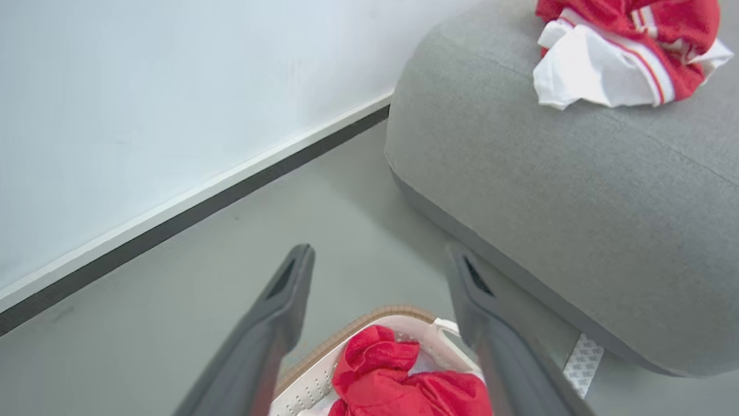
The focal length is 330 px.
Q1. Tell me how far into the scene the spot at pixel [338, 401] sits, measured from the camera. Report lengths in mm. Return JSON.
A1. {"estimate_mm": 327}

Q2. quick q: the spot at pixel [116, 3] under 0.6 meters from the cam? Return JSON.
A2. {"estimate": true}

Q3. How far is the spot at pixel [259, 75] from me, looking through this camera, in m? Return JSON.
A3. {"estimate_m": 0.520}

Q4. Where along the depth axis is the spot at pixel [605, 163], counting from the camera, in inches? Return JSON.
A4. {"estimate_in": 12.8}

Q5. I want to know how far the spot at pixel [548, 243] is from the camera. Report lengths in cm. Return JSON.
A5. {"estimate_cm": 40.1}

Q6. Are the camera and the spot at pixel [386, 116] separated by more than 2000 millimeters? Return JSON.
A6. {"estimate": false}

